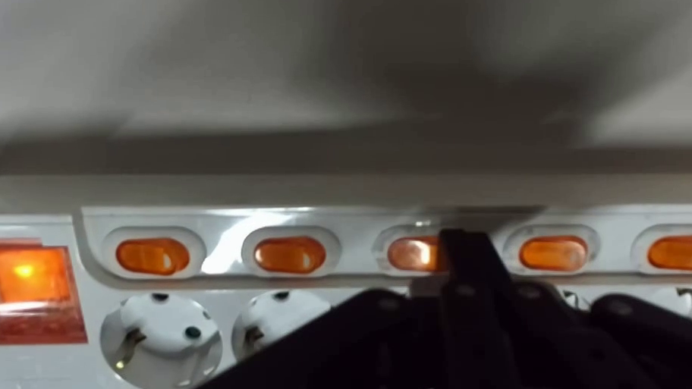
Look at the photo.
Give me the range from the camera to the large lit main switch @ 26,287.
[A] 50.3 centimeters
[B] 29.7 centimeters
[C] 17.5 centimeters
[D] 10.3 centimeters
C

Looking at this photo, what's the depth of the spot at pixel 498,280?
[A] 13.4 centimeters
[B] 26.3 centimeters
A

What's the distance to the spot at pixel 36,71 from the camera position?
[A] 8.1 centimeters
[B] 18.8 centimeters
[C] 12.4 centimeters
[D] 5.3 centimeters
B

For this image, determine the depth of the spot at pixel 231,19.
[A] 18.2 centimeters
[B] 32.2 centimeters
A

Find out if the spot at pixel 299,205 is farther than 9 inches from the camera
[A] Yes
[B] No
B

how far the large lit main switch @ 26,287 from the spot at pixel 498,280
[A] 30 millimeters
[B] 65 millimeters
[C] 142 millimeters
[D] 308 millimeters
C

